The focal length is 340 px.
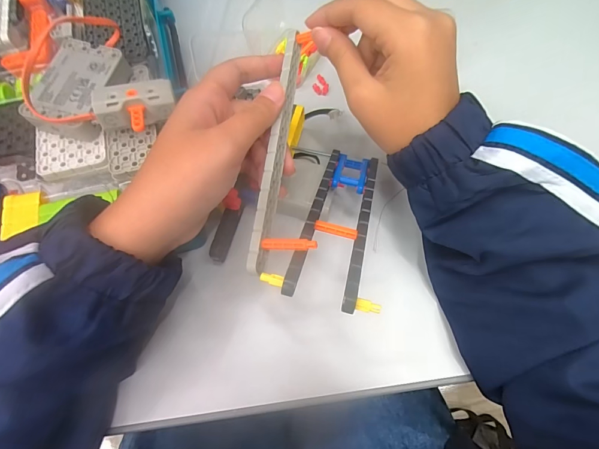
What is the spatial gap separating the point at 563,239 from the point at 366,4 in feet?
0.556

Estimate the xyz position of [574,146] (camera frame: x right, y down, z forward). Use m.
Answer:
(0.144, -0.041, 0.177)

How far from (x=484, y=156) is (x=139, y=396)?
270 mm

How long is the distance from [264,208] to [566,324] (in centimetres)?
18.0

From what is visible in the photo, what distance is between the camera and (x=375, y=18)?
0.189 metres

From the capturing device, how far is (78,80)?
25.4 cm

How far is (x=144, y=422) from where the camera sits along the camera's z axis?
225 mm

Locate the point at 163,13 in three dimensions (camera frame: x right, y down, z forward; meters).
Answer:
(-0.129, -0.199, 0.317)

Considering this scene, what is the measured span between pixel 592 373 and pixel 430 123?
16.5 centimetres

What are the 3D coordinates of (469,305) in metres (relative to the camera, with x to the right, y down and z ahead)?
(0.115, 0.054, 0.226)

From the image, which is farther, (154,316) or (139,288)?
(154,316)

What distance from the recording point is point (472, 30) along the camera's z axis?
49.5 centimetres

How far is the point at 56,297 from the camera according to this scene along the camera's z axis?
0.540 ft

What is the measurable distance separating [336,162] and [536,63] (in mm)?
377

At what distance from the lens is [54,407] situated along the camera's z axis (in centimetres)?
18.0

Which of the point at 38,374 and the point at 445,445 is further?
the point at 445,445

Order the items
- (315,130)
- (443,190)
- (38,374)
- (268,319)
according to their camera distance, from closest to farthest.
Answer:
(38,374) → (443,190) → (268,319) → (315,130)

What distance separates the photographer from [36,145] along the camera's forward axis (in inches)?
9.99

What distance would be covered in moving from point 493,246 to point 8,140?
35.0cm

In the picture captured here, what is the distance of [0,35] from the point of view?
0.983 ft

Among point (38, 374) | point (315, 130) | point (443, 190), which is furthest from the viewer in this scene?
point (315, 130)

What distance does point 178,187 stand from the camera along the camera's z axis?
0.175 metres

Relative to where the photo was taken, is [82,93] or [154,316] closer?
[154,316]
